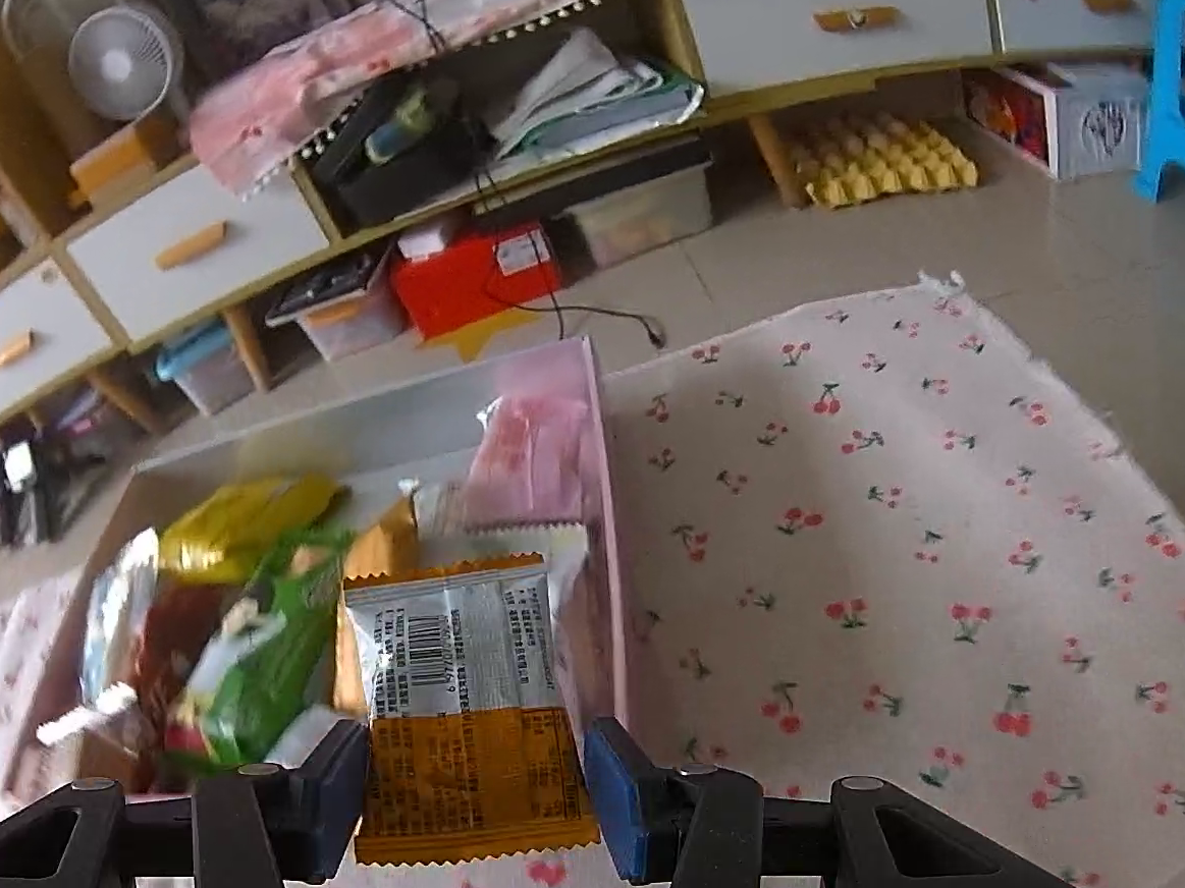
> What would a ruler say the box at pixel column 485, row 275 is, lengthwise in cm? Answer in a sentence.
Along its longest axis, the box at pixel column 485, row 275 measures 22.3 centimeters.
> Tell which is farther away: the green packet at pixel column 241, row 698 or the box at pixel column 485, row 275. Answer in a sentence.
Between the green packet at pixel column 241, row 698 and the box at pixel column 485, row 275, the more distant from the lens is the box.
